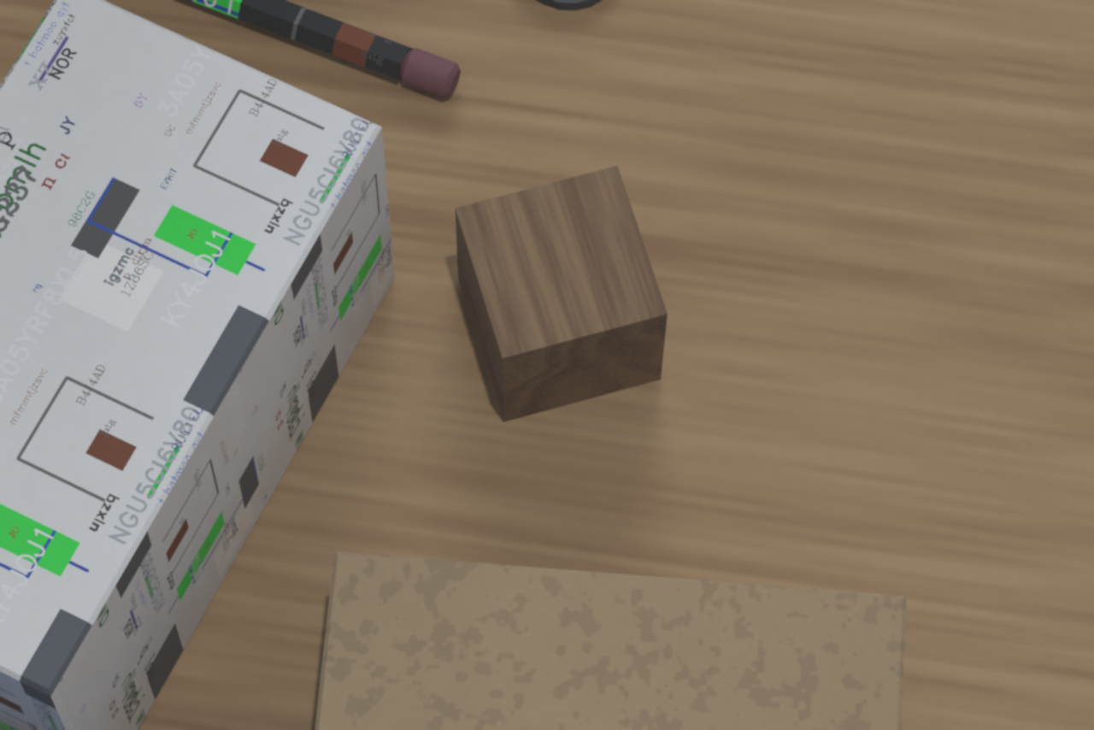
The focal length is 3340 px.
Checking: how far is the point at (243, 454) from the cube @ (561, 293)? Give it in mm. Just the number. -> 70
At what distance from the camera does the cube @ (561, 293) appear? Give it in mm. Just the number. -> 646
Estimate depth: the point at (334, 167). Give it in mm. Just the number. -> 615
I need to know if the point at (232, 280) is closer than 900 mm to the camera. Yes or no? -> yes
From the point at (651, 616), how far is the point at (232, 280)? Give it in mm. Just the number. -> 99
